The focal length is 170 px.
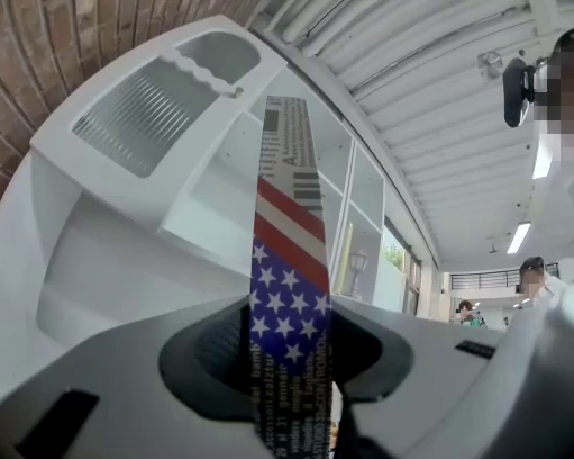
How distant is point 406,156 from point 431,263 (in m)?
2.941

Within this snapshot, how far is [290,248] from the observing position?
0.096m

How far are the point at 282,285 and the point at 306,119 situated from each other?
126 millimetres

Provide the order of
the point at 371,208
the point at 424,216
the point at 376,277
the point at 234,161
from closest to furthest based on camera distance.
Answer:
the point at 234,161, the point at 376,277, the point at 371,208, the point at 424,216

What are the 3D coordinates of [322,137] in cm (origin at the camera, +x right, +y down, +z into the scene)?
(16.0, -40.0, 67.1)

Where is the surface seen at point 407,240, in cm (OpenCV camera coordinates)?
(218.1, 22.8, 273.7)

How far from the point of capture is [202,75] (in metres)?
0.256

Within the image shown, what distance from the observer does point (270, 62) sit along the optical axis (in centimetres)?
37.3

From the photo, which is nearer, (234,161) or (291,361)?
(291,361)

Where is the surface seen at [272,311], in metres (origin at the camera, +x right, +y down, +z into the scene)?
(-0.008, 0.044, 0.088)

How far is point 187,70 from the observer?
0.773 ft

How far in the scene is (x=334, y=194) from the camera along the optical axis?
1.720 feet

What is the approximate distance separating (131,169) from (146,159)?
1.11 inches

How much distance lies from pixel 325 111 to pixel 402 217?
2259 millimetres

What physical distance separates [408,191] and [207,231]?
7.575ft

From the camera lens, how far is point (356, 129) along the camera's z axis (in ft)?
4.458

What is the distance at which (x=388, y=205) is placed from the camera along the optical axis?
2.051 m

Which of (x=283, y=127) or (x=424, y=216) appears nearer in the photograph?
(x=283, y=127)

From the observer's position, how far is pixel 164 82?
0.225m

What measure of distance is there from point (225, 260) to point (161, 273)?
0.316m

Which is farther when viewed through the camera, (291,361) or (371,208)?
(371,208)

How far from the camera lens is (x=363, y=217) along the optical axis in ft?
1.968

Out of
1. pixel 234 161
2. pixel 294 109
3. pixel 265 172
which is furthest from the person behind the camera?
pixel 234 161
